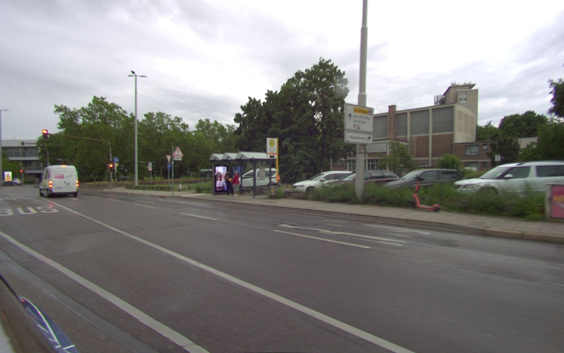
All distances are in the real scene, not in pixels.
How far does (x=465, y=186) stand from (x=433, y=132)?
64.2 meters

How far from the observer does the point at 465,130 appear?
6916cm

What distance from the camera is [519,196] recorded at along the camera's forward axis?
916cm

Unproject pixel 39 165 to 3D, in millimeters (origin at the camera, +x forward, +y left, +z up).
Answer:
(71154, 57796, 2334)

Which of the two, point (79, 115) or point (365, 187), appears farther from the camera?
point (79, 115)

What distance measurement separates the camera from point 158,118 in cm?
6253

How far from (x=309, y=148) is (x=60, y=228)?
3685 centimetres

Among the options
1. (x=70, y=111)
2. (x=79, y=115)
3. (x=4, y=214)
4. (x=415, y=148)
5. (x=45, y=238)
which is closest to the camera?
(x=45, y=238)

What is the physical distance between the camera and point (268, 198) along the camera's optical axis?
17.1 meters

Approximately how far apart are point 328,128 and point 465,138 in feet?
147

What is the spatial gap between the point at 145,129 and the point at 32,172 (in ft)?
147

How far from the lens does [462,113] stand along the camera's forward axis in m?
67.4

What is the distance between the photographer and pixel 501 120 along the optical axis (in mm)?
75832

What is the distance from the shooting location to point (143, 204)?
60.4ft

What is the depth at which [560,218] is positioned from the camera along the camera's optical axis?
8.09m

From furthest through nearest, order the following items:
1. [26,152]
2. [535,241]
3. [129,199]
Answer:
[26,152] > [129,199] > [535,241]

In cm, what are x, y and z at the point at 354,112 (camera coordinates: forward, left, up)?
(1250, -326, 259)

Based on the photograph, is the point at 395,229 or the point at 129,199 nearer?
the point at 395,229

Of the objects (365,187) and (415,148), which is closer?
(365,187)

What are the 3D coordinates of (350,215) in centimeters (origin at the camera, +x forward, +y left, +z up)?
(1033, -258, -137)

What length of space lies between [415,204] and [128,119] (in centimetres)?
5729

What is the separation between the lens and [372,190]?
1311 centimetres

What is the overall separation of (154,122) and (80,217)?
5566 centimetres
